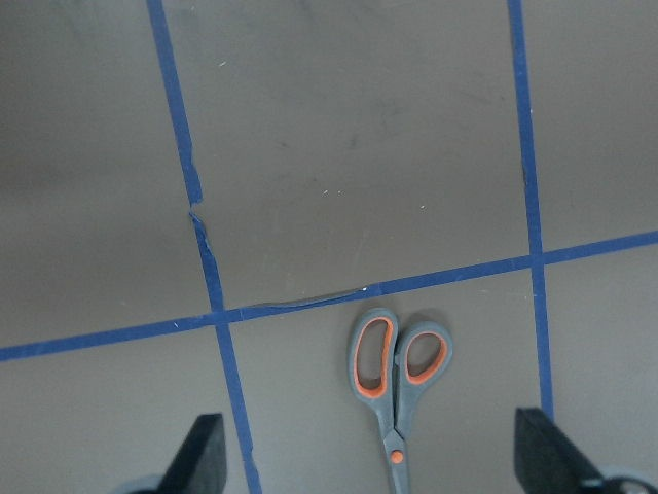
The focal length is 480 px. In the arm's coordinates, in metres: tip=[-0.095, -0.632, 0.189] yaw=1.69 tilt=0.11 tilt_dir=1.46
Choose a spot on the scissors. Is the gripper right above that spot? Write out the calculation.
Scissors: pixel (392, 400)
Going straight down, the gripper lands at: (320, 295)
Offset right in the picture ≈ 0.051 m
Offset up in the picture ≈ -0.084 m
Picture right, in the arm's axes = (cos(yaw), sin(yaw)) = (cos(1.69), sin(1.69)) = (-0.119, 0.993)
Picture up, in the arm's axes = (-sin(yaw), cos(yaw)) = (-0.993, -0.119)
Move = offset right * picture right + offset up * picture up = 0.051 * (-0.119, 0.993) + (-0.084) * (-0.993, -0.119) = (0.077, 0.061) m
New position = tip + move = (-0.095, -0.632) + (0.077, 0.061) = (-0.018, -0.571) m
Distance to move = sqrt(0.077^2 + 0.061^2) = 0.098 m
Lined up (within 0.02 m)? 0.098 >= 0.02, so no
